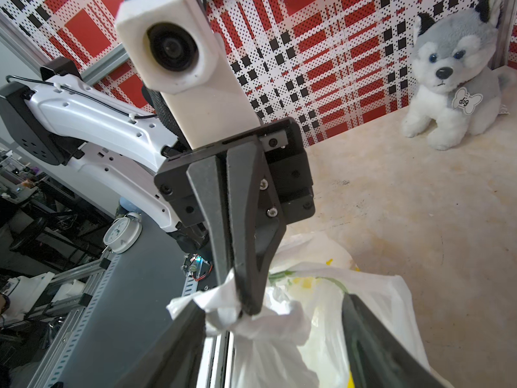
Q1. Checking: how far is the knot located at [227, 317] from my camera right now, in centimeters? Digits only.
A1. 9

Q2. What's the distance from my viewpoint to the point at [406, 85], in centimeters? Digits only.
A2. 58

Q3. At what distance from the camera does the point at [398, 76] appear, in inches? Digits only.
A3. 22

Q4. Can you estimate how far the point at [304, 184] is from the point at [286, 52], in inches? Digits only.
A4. 20

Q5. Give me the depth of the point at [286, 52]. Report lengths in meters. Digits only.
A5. 0.54

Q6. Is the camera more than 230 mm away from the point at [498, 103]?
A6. yes

